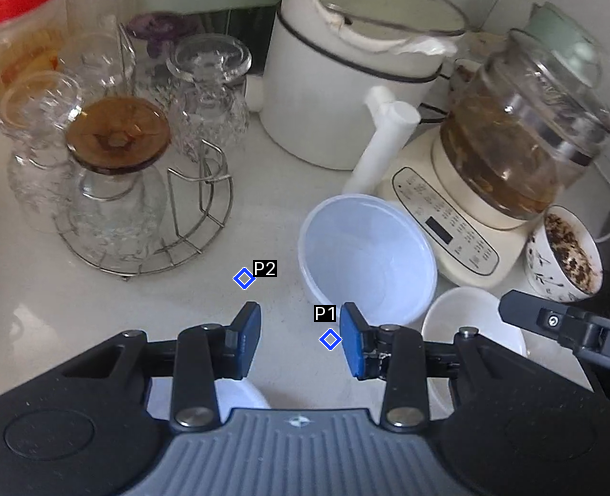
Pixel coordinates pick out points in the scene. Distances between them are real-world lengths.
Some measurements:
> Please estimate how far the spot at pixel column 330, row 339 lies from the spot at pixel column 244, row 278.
85 millimetres
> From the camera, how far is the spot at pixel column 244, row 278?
288 millimetres
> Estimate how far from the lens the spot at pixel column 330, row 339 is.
283 millimetres
